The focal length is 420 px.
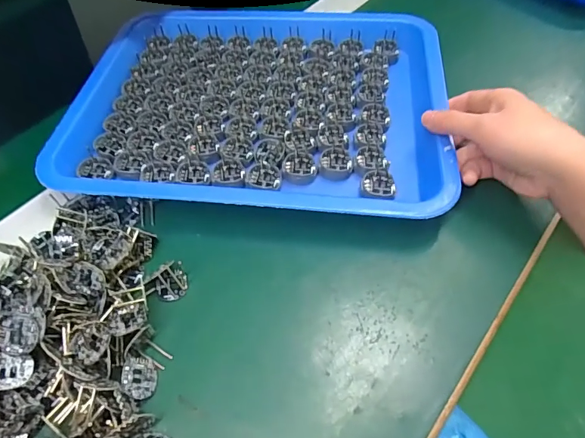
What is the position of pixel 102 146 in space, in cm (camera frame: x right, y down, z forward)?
(-16.7, -6.3, 36.9)

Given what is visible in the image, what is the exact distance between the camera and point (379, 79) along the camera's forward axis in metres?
0.414

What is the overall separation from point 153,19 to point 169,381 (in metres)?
0.389

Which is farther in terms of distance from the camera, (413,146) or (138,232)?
(413,146)

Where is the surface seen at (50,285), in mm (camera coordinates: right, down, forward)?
(-151, 42, 263)

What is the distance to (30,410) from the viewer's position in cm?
24.4

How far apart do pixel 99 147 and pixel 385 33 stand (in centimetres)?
30.5

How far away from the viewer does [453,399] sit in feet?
0.848

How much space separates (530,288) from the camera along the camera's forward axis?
1.054 m

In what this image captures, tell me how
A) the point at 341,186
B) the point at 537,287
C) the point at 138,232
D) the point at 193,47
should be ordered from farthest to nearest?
the point at 537,287
the point at 193,47
the point at 341,186
the point at 138,232

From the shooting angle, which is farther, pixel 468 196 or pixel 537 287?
pixel 537 287

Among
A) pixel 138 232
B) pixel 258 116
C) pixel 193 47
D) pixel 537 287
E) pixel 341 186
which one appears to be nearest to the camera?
pixel 138 232

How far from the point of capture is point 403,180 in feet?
1.169

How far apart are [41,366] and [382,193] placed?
0.850 ft

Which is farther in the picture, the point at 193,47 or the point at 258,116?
the point at 193,47

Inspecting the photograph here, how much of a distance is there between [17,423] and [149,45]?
0.364m

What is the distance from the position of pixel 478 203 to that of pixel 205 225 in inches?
8.56

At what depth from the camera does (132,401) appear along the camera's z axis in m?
0.250

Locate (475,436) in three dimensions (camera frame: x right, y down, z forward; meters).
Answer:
(0.181, 0.214, 0.421)

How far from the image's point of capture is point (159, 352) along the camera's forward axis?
0.909ft

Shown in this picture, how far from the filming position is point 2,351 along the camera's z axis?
0.829 ft

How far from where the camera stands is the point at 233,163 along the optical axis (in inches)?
14.02

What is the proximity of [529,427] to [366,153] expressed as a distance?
1.034 m
